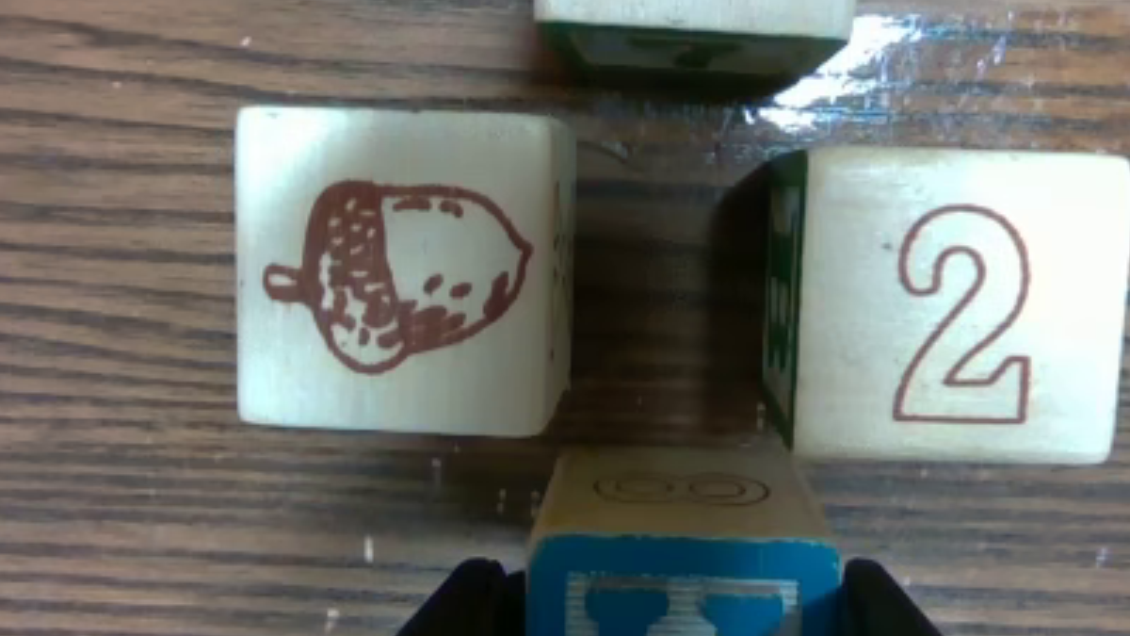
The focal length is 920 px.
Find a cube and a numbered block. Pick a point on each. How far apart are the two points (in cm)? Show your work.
Cube: pixel (685, 558), depth ~ 8.1 cm
Numbered block: pixel (947, 250), depth ~ 8.3 cm
Offset across the image ~ 3.6 cm
Depth offset = 8.3 - 8.1 = 0.2 cm
Distance = sqrt(offset across the image**2 + depth offset**2) = sqrt(3.6**2 + 0.2**2) = 3.6 cm
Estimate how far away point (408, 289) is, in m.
0.085
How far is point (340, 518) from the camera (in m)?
0.118
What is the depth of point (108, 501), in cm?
11.8
